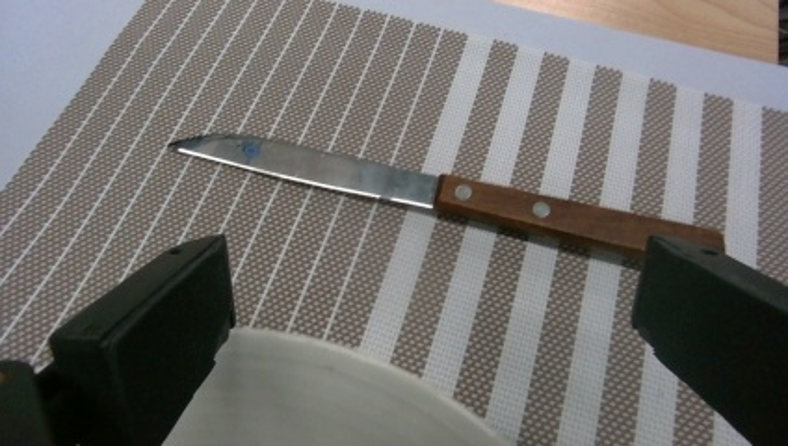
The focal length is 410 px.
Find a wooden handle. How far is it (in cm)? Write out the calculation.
Location: (591, 227)
Endpoints: (575, 242), (583, 205)
Apparent size = √((583 - 575)² + (242 - 205)²) = 38 px
Real size ≈ 1.3 cm
Depth = focal length × real size / apparent size = 410 × 1.3 / 38 = 14.0 cm
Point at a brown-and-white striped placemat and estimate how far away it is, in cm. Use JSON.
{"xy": [487, 309], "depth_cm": 13.8}
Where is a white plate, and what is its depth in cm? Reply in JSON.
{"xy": [294, 391], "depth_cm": 10.1}
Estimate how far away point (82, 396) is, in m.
0.055
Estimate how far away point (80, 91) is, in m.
0.174
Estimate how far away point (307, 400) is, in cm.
10.0
